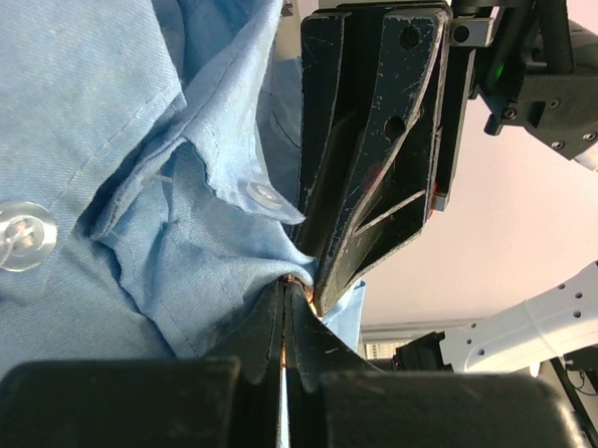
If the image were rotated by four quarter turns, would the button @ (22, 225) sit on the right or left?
Left
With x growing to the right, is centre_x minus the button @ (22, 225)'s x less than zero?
No
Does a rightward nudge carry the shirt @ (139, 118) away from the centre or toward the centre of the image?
Toward the centre
